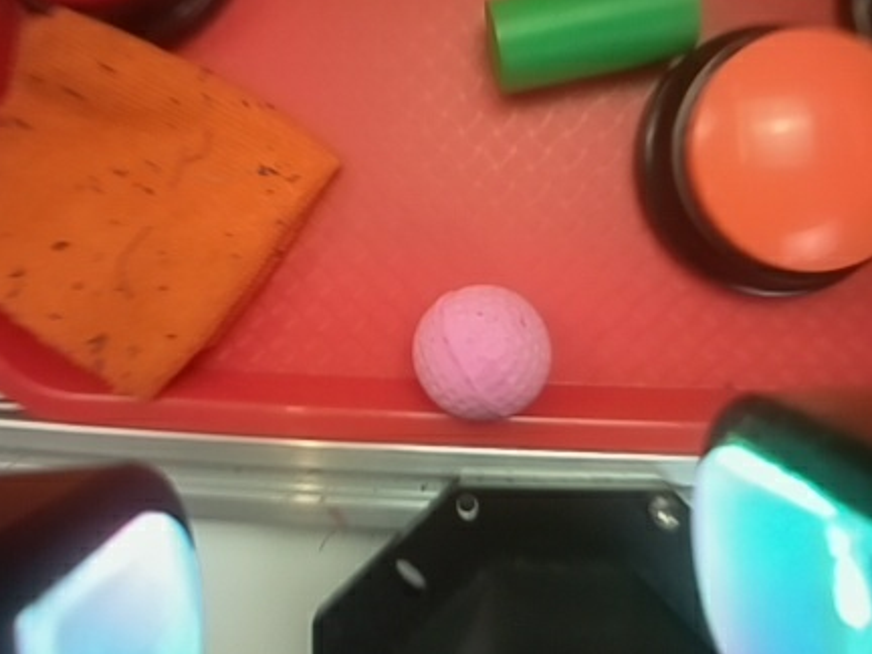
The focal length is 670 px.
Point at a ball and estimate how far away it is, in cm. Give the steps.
Pixel: (479, 350)
Edge pixels: (412, 353), (552, 353)
Size in the image = 552 - 412 = 140 px
Real size: about 3.9 cm
Depth = focal length * real size / size in the image = 670 * 3.9 / 140 = 18.7 cm
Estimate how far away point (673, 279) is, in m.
0.215
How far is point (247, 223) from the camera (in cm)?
20.3
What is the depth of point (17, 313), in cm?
19.3
